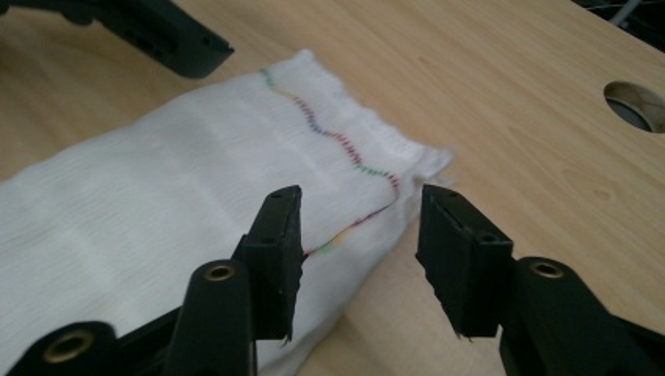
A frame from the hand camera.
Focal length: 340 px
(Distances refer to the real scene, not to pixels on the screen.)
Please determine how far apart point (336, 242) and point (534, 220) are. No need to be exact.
4 inches
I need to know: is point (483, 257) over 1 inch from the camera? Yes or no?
yes
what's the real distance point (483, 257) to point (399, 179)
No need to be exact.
4 inches
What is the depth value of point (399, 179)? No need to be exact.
7 inches
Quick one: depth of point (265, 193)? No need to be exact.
6 inches
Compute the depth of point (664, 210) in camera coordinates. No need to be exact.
8 inches
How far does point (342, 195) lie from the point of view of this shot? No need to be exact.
7 inches
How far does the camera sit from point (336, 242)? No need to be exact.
6 inches
